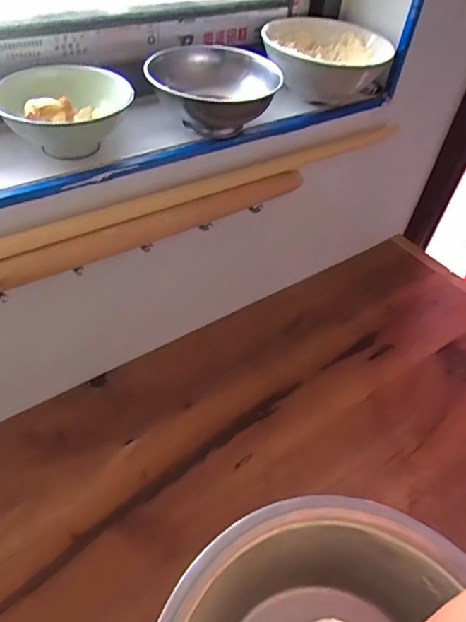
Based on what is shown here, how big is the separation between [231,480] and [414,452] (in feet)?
0.82

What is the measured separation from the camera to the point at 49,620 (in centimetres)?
45.8

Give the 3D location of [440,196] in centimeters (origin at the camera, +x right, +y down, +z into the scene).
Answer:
(47.4, -26.2, 106.3)

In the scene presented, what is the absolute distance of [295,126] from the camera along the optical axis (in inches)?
22.79

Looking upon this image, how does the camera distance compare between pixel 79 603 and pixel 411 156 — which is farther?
pixel 411 156

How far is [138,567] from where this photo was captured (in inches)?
19.35

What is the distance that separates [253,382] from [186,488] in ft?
0.64

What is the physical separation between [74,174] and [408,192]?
31.64 inches

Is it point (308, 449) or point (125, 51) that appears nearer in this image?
point (125, 51)

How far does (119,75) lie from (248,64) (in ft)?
0.50

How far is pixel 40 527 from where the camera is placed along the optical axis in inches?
20.40

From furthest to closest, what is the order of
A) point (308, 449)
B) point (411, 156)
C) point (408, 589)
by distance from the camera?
1. point (411, 156)
2. point (308, 449)
3. point (408, 589)

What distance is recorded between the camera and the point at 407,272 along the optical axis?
84.8 cm

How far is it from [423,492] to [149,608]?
34.9 cm

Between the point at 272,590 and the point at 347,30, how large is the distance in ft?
2.27

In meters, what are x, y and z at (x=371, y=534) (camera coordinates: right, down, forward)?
(0.136, 0.218, 0.456)

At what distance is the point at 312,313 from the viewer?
755 mm

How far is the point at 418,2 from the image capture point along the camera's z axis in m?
0.57

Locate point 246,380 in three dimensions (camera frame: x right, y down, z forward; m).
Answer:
(0.020, 0.103, 0.689)

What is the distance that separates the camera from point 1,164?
0.45 m

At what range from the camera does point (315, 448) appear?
2.016 feet

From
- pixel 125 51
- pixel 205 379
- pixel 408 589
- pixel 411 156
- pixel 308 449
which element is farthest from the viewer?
pixel 411 156

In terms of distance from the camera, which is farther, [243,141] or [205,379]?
[205,379]
